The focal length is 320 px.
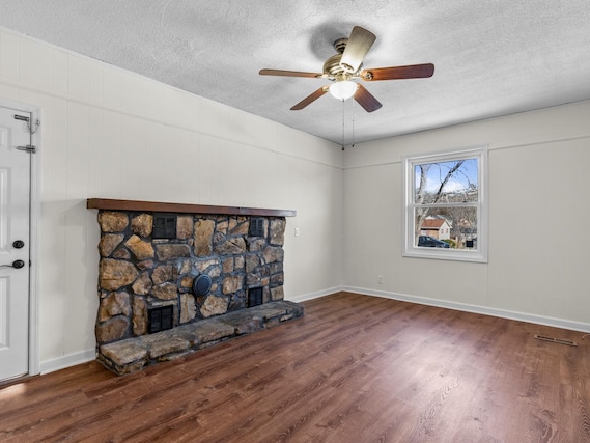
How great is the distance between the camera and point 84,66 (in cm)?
284

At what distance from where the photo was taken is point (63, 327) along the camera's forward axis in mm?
2756

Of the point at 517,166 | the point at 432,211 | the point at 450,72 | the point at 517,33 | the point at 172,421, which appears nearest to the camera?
the point at 172,421

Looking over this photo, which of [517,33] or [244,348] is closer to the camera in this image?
[517,33]

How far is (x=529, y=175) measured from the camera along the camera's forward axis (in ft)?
12.9

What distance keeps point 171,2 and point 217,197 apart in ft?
6.85

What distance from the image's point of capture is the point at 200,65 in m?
3.00

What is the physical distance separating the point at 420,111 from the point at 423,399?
3231 millimetres

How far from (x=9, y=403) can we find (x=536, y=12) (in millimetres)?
4363

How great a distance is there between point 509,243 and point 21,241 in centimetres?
508

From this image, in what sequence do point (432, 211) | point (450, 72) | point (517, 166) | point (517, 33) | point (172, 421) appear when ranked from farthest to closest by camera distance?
point (432, 211)
point (517, 166)
point (450, 72)
point (517, 33)
point (172, 421)

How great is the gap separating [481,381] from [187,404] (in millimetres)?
2184

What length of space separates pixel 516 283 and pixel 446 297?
2.99ft

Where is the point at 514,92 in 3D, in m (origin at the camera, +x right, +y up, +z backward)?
(2.35, 1.37, -3.40)

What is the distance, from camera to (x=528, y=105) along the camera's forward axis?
12.2 ft

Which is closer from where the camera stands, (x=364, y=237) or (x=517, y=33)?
(x=517, y=33)

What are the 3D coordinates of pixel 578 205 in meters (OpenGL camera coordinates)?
(3.22, 0.18, -3.61)

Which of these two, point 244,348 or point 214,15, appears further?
point 244,348

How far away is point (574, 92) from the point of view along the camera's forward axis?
3370 millimetres

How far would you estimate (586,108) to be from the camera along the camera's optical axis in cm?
356

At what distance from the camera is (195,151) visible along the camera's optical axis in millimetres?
3668

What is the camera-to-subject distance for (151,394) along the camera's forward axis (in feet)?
7.50

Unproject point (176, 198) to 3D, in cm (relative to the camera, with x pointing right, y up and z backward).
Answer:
(-126, 24, -351)
